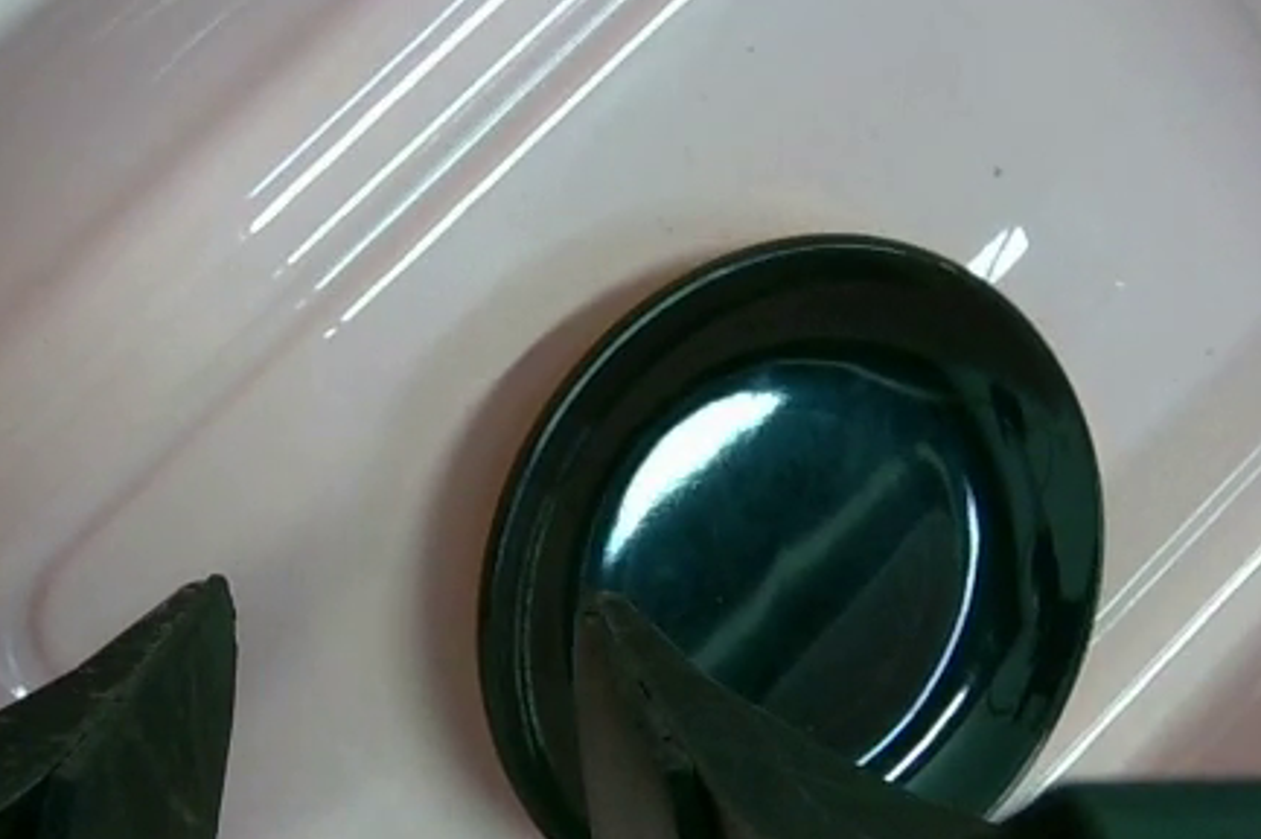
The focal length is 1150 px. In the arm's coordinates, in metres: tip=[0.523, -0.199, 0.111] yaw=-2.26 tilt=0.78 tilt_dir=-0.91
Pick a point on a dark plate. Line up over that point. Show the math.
Dark plate: pixel (822, 458)
Spot straight below the gripper: (333, 514)
Gap right in the image ≈ 0.103 m
Gap up in the image ≈ 0.010 m
Image right, in the arm's axes = (cos(yaw), sin(yaw)) = (cos(-2.26), sin(-2.26)) = (-0.636, -0.772)
Image up, in the arm's axes = (-sin(yaw), cos(yaw)) = (0.772, -0.636)
Move = gap right · image right + gap up · image up = 0.103 · (-0.636, -0.772) + 0.010 · (0.772, -0.636) = (-0.058, -0.086) m
New position = tip + move = (0.523, -0.199) + (-0.058, -0.086) = (0.465, -0.285) m
Distance to move = √((-0.058)² + (-0.086)²) = 0.104 m
Lined up before the move (within 0.02 m)? 0.104 ≥ 0.02, so no
